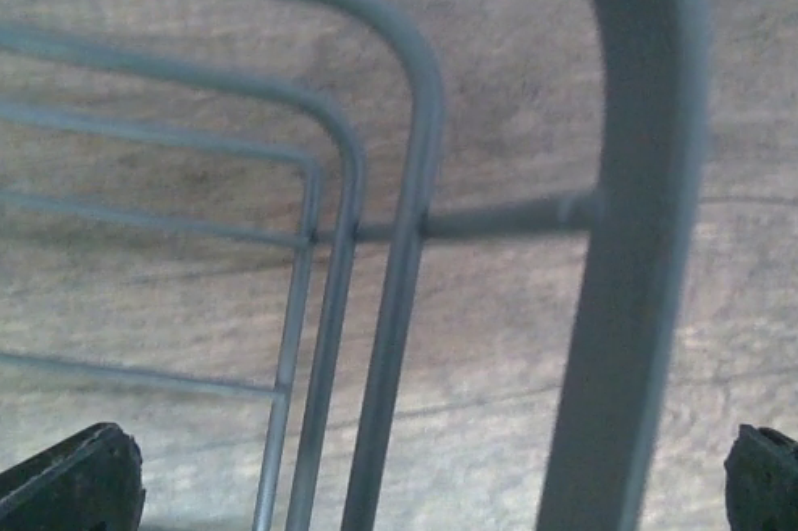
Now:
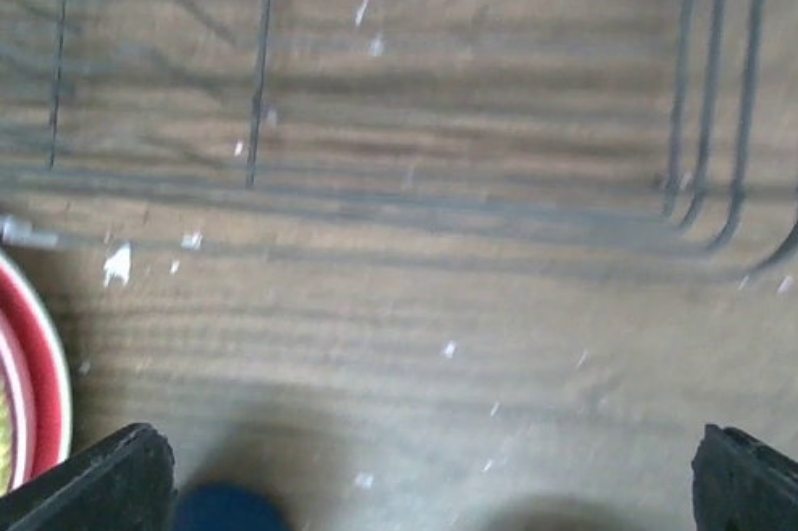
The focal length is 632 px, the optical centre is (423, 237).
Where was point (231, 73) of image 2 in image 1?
out of view
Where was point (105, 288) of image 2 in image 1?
out of view
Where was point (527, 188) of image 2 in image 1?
out of view
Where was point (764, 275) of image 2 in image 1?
out of view
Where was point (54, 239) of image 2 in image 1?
out of view
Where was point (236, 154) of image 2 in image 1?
out of view
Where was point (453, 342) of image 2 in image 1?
out of view
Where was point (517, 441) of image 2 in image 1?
out of view
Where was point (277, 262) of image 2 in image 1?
out of view
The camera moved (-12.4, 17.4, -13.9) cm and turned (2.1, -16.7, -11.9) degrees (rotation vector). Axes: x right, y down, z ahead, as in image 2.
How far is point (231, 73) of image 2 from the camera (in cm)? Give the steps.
Match in image 1: out of view, so can't triangulate
Estimated depth ≈ 31.9 cm
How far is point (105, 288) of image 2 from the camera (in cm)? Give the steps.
Match in image 1: out of view, so can't triangulate
Estimated depth ≈ 32.9 cm
